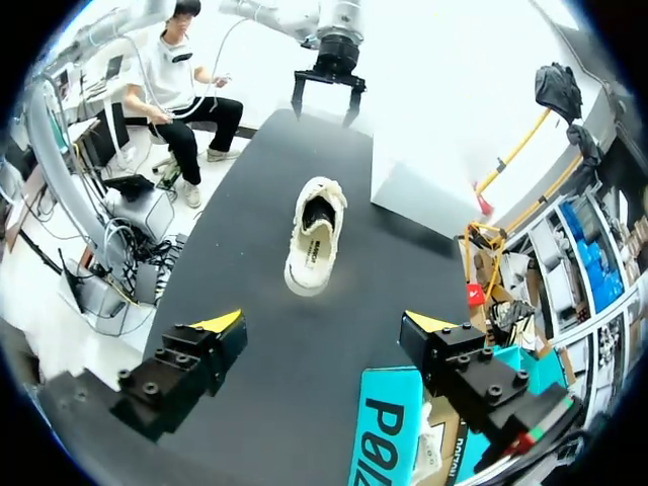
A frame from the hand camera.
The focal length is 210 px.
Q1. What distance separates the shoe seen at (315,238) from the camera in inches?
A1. The depth is 15.0 inches.

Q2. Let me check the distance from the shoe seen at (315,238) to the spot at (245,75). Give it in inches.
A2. About 62.7 inches, straight-line.

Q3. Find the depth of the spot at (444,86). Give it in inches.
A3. Approximately 39.7 inches.

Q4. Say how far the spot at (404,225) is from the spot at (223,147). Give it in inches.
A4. Best guess: 54.5 inches.

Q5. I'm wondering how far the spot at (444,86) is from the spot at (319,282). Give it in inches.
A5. 61.6 inches or so.

